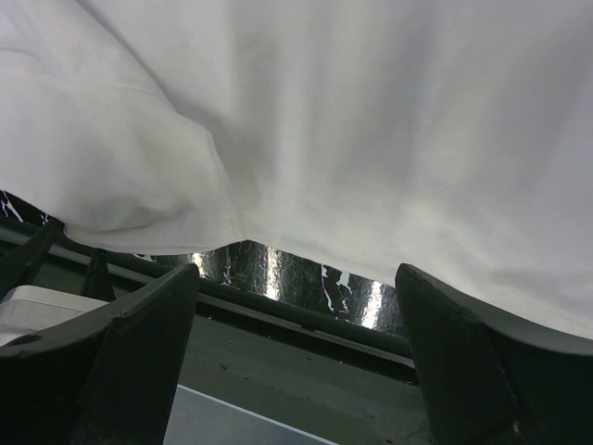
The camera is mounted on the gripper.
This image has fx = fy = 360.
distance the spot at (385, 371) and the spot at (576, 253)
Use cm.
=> 14.7 cm
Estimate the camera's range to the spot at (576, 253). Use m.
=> 0.168 m
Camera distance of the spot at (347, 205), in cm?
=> 19.2 cm
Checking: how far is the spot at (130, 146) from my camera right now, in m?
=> 0.217 m
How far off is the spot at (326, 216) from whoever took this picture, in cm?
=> 20.0 cm
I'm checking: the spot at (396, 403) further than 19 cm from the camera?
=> yes
